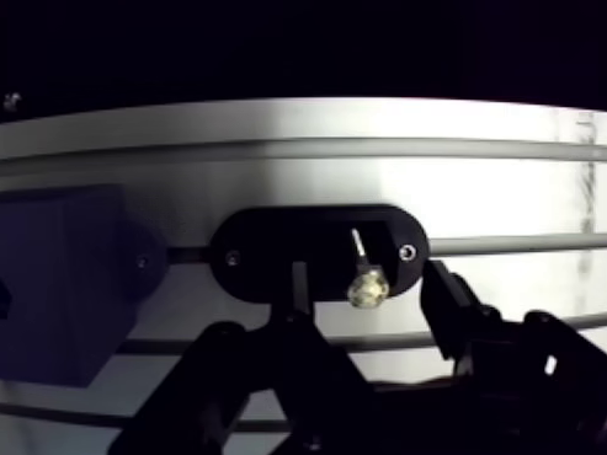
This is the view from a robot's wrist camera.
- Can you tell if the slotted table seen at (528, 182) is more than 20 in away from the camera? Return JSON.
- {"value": false}
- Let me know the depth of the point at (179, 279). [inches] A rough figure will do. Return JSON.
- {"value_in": 9}
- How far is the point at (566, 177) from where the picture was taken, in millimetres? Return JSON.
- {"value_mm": 228}
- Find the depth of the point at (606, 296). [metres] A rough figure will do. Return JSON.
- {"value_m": 0.24}
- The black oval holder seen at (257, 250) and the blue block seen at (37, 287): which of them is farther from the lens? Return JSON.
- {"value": "black oval holder"}
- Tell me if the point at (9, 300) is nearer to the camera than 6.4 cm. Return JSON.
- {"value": false}
